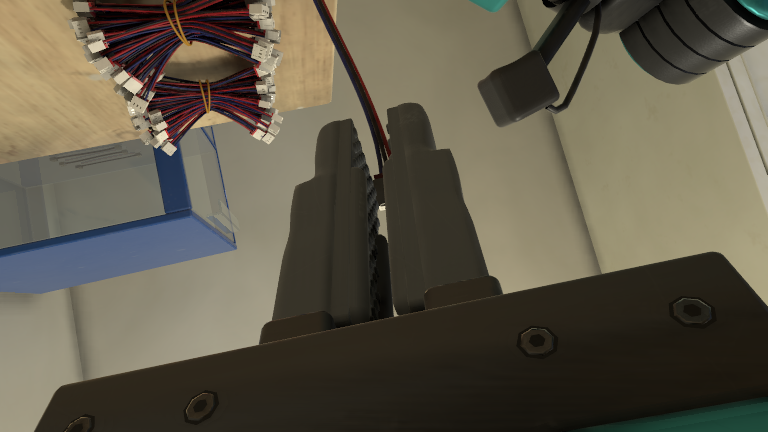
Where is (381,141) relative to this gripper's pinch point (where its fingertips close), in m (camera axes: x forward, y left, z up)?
(0.010, 0.000, 0.005)

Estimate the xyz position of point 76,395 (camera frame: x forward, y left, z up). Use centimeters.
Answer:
(7.3, 4.4, -2.6)

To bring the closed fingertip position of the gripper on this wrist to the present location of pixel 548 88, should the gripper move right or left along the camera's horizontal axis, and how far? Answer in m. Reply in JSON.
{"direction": "right", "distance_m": 0.069}

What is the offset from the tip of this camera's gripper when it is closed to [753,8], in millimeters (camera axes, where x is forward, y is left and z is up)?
(65, -160, 70)

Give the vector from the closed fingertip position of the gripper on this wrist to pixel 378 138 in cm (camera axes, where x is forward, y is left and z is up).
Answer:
(1.0, 0.1, 0.6)

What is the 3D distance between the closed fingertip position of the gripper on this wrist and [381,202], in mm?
15

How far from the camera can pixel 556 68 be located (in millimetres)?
1309

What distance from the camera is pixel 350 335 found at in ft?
0.22

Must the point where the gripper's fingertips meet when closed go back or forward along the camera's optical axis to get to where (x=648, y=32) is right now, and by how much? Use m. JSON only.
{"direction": "forward", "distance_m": 0.096}

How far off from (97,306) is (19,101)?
840 millimetres

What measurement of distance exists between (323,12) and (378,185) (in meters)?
0.07

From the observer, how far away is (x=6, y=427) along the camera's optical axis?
83.8cm

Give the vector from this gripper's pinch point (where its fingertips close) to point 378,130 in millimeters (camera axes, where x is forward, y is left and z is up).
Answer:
(11, 1, 9)

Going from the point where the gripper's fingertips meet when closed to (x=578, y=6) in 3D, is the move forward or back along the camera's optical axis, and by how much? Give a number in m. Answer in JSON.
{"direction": "forward", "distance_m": 0.074}

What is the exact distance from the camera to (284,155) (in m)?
1.28

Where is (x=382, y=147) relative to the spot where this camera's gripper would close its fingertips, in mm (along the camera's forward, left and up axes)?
(9, 0, 3)

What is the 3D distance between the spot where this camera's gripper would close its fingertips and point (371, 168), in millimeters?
1153

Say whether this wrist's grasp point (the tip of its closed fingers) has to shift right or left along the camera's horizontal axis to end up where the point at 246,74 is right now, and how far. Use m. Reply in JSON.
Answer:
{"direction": "left", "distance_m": 0.122}

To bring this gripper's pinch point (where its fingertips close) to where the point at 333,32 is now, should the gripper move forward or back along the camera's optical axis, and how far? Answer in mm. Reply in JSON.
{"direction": "forward", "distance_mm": 22}
